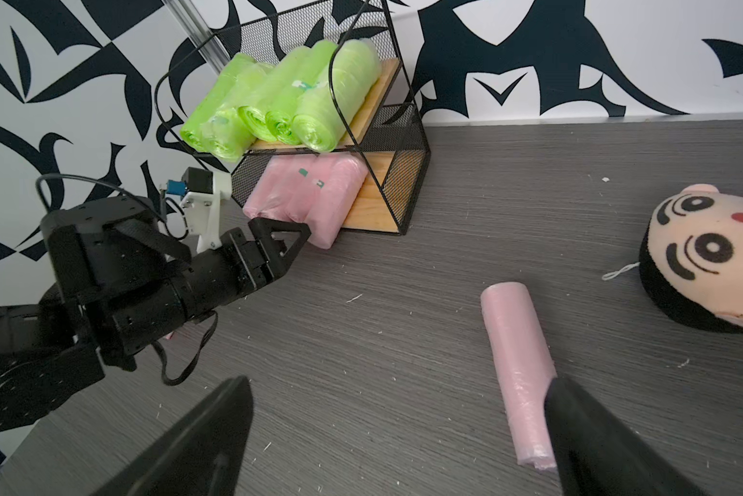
Do you know how far the fingertips are from the striped-shirt doll seen at (739, 257)?

About 27.9 centimeters

